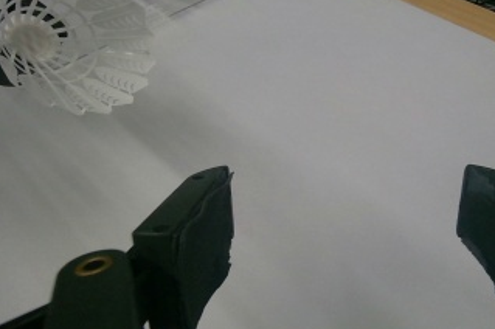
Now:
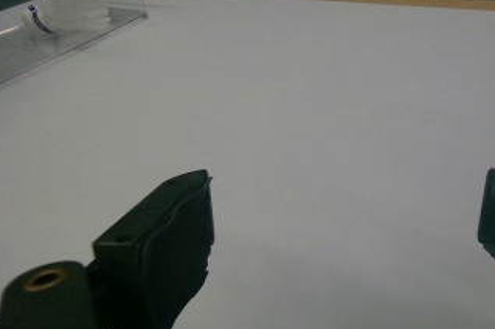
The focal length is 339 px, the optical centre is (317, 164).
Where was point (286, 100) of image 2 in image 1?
[387, 182]
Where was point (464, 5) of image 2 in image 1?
out of view
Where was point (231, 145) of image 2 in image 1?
[324, 234]
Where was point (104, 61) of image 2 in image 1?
[199, 47]
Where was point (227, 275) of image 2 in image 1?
out of view
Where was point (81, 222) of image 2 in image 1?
hidden
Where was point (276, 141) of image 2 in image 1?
[371, 247]
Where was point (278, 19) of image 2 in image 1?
[390, 37]
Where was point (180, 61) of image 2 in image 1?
[279, 75]
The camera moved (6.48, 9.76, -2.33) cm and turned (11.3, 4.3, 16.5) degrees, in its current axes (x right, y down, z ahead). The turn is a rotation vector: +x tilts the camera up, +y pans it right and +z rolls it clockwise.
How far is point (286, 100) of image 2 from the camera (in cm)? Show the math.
Same point in image 1: (387, 182)
Lens distortion: small
Without the rotation = (387, 182) rotated by (-11.3, -4.3, -16.5) degrees = (374, 231)
Shift in y = 231 - 100 = 131 px
Pixels from centre = 231 - 164 = 67 px
Depth = (focal length * move down - pixels from centre * move ahead) / shift = (339 * 9.76 - 67 * (-2.33)) / 131 = (3308.64 - (-156.11)) / 131 = 3464.75 / 131 = 26.4 cm
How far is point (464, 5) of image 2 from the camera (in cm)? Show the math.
Same point in image 1: out of view, so can't triangulate
Depth ≈ 41.6 cm
